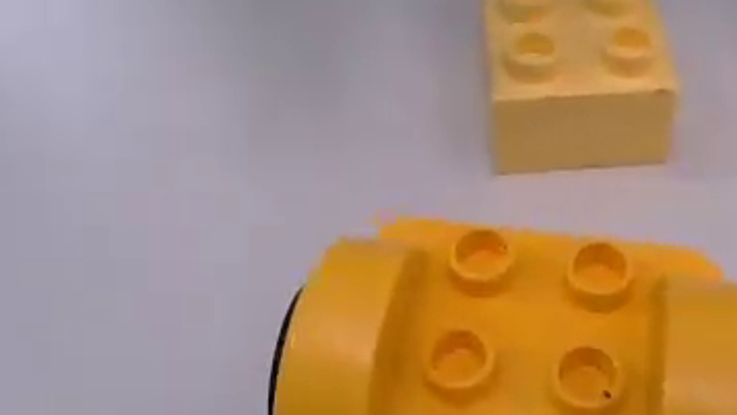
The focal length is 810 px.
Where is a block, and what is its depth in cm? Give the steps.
Pixel: (583, 77)
Endpoints: (489, 73), (672, 64)
Apparent size = √((672 - 489)² + (73 - 64)²) = 183 px
Real size ≈ 3.2 cm
Distance from the camera = focal length · real size / apparent size = 810 · 3.2 / 183 = 14.2 cm
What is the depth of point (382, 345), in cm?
9.7
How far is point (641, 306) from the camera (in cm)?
10.7
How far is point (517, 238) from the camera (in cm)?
11.4
